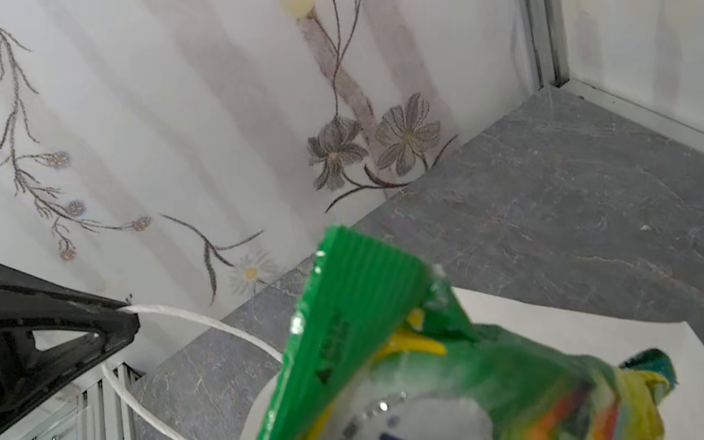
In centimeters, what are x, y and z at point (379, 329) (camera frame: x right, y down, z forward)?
(0.4, 1.8, 9.0)

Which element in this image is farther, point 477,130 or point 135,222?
point 477,130

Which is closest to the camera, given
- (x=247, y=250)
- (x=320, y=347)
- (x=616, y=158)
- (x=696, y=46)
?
(x=320, y=347)

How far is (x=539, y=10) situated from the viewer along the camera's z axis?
0.67 m

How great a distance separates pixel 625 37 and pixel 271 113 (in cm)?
39.5

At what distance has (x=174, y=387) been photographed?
2.055ft

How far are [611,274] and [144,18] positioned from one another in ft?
1.69

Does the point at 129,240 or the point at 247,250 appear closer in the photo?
the point at 129,240

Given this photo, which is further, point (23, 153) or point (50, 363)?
point (23, 153)

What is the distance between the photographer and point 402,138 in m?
0.70

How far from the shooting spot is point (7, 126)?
0.45 m

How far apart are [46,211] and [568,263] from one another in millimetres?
574

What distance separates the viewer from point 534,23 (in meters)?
0.68

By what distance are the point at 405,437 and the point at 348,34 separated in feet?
1.79

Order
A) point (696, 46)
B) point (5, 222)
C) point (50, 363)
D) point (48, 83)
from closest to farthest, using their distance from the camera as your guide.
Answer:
point (50, 363) → point (48, 83) → point (5, 222) → point (696, 46)

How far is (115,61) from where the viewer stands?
0.47 metres

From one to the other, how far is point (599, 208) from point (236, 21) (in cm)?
42.4

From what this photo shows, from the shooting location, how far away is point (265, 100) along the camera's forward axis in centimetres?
57.8

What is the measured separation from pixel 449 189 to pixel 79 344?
20.93 inches

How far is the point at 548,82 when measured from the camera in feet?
2.40

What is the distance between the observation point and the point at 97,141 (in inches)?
19.86

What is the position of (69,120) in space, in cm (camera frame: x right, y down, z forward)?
(-31.0, -10.4, 48.0)

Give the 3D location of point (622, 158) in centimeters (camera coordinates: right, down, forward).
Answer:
(27.9, -6.1, 61.5)
